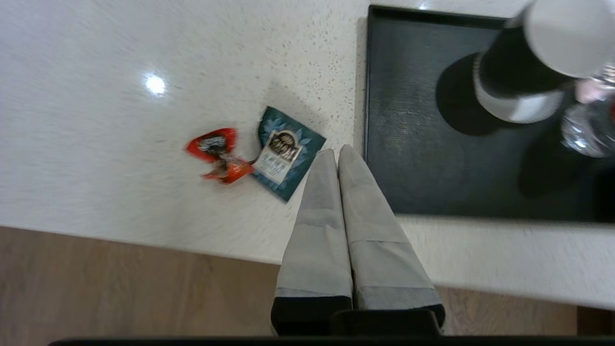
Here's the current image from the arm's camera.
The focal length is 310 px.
Tell me the distance from the viewpoint to the spot at (489, 106). (in inches)
14.8 in
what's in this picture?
a gripper pointing at a light counter with a teal sachet, a crumpled red wrapper and a black tray with a few items on it.
distance camera the crumpled red sachet at pixel (217, 154)
(in inches)
13.9 in
Tell me the distance from the viewpoint to the dark teal sachet at pixel (284, 153). (in inches)
13.8 in
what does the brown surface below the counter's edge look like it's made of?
wood or a wood-look material
distance from camera to the spot at (267, 191) (inches)?
14.0 in
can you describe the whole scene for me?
a gripper with two pale fingers reaches over a light speckled counter, close to a dark teal sachet with a crumpled red wrapper beside it. to the right there's a black tray holding a black and white cup-like item and something clear and shiny. a wooden-looking surface shows below the counter's edge.
